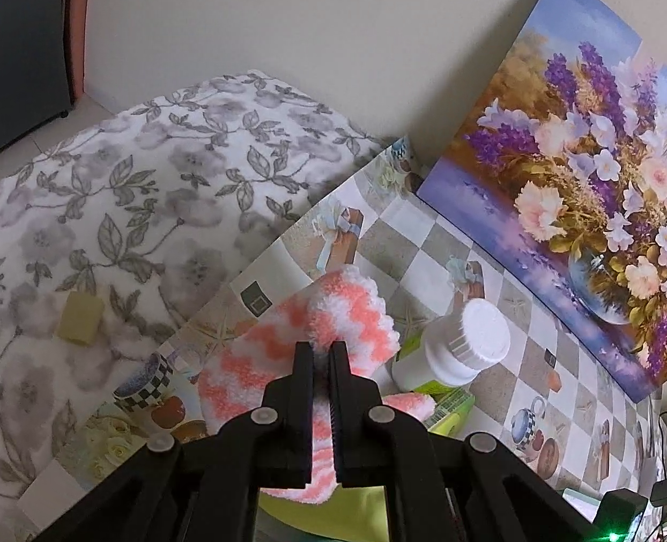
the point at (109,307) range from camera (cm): 23
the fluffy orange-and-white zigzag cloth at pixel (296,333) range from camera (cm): 12
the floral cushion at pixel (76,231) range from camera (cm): 25
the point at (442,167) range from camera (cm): 40
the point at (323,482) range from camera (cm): 13
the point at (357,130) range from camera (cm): 49
